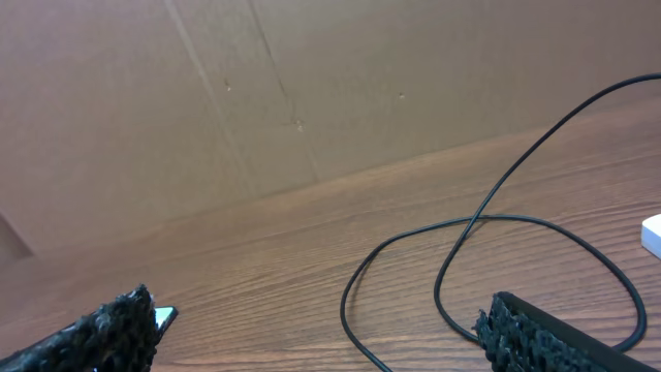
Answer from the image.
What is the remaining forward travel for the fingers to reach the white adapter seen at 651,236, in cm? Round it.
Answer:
Roughly 17 centimeters
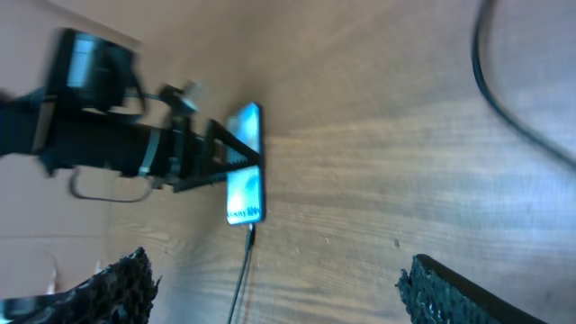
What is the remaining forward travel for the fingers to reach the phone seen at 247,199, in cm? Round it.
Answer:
Roughly 25 centimeters
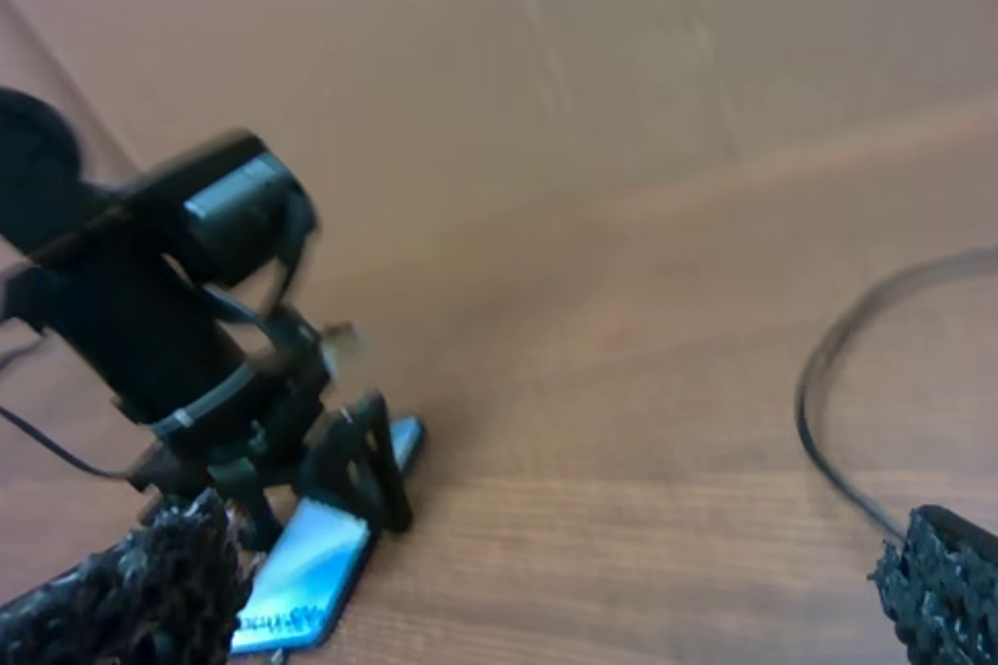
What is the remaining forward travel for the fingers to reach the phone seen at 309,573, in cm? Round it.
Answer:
Roughly 20 centimeters
